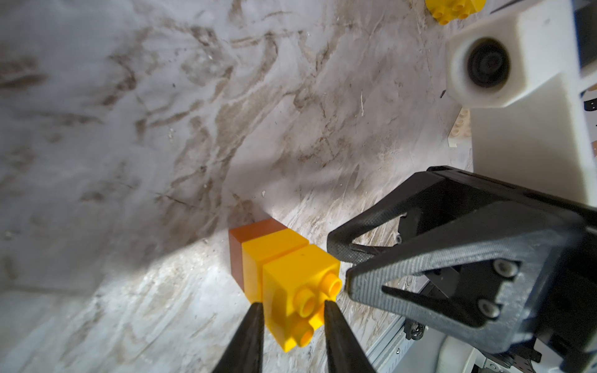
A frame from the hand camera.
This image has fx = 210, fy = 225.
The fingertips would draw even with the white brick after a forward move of 24.4 centimeters.
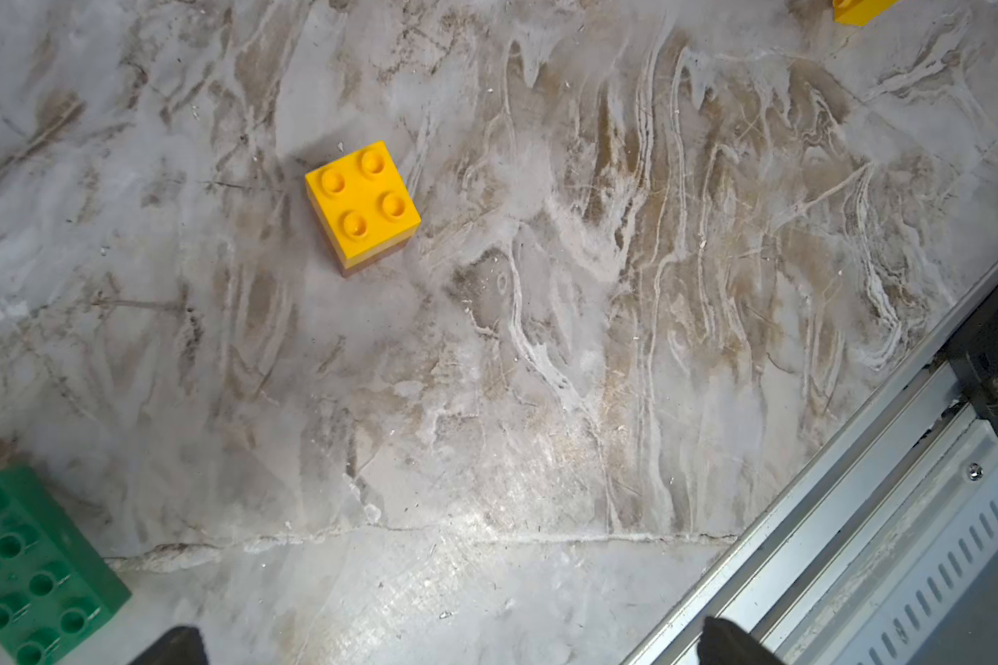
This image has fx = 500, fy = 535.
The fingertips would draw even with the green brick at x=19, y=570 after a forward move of 6.3 centimeters.
